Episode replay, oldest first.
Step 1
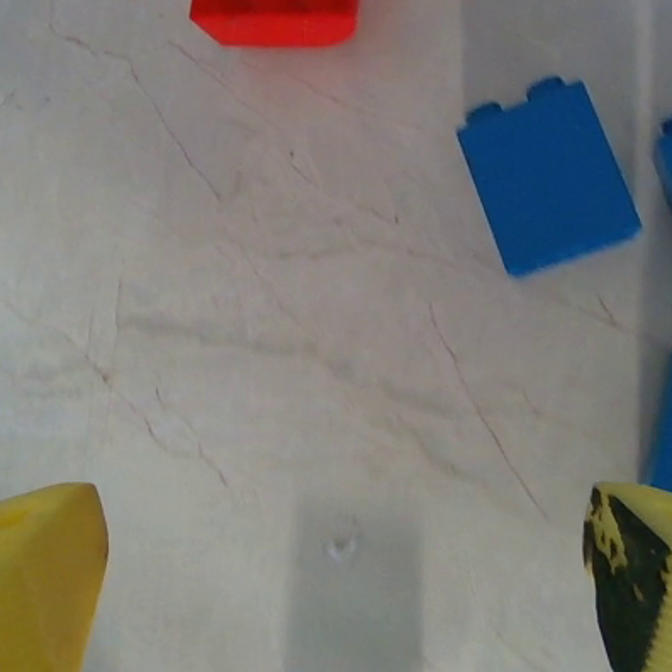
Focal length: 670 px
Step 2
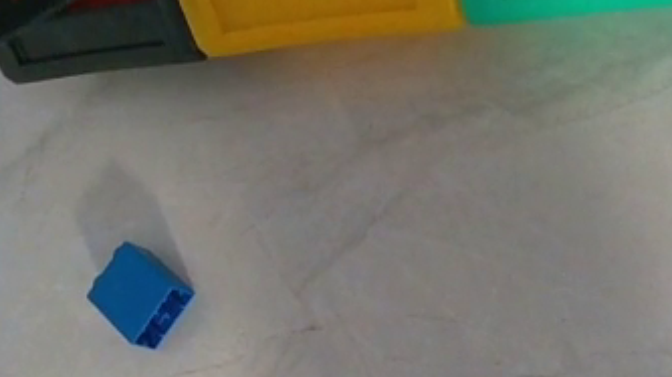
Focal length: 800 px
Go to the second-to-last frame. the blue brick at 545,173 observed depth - 6.2in.
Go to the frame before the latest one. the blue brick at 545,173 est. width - 1.2in.
